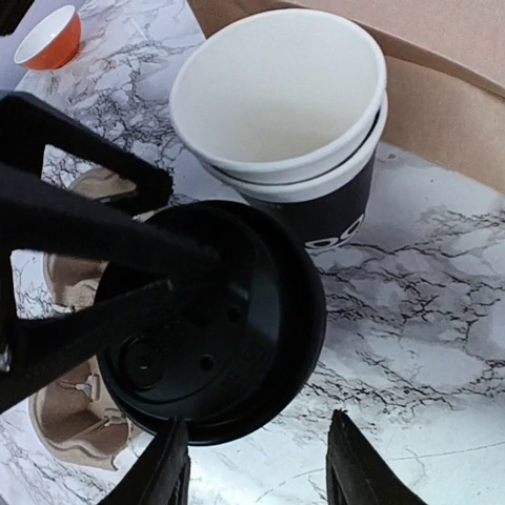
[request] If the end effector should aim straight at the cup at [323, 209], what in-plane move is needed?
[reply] right by 0.031m / up by 0.034m
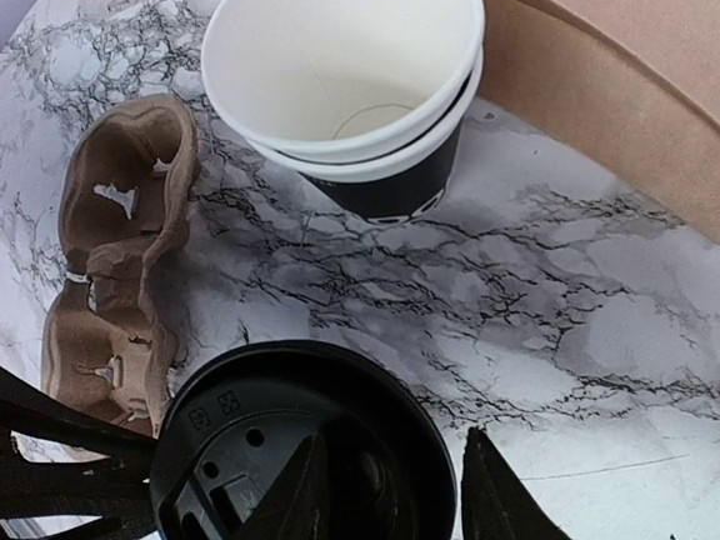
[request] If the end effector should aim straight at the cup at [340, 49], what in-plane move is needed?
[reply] left by 0.019m / up by 0.084m
